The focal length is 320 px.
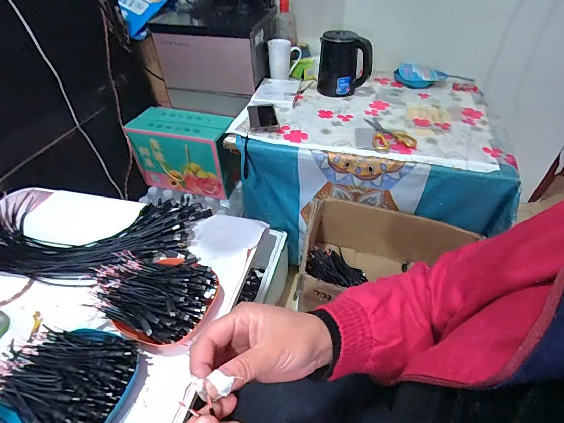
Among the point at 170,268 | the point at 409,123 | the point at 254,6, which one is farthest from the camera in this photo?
the point at 254,6

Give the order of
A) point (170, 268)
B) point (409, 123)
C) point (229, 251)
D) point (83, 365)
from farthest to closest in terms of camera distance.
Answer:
point (409, 123) → point (229, 251) → point (170, 268) → point (83, 365)

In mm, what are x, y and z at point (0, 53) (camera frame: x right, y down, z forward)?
(-586, -330, 702)

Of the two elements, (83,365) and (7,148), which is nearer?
(83,365)

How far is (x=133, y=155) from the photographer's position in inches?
42.92

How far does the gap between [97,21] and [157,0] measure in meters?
0.309

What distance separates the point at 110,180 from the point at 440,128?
990 millimetres

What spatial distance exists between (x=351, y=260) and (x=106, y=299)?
675mm

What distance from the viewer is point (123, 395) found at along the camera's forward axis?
394 mm

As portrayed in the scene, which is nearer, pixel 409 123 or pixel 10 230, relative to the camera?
pixel 10 230

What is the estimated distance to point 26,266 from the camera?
554 millimetres

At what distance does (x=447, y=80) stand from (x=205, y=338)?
1.192 meters

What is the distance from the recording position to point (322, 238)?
3.083 feet

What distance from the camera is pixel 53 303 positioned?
20.23 inches

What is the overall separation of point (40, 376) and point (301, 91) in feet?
3.123

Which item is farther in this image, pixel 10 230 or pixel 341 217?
pixel 341 217

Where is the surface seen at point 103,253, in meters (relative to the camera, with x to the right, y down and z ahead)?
(-0.311, 0.074, 0.569)

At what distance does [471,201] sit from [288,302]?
0.676m

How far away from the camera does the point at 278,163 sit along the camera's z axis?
0.835 metres

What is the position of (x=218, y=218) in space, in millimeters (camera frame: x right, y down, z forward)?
(-125, 14, 641)

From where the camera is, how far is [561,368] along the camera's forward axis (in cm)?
17.4

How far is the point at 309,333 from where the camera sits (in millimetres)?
280

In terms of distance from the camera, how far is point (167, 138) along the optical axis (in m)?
1.002
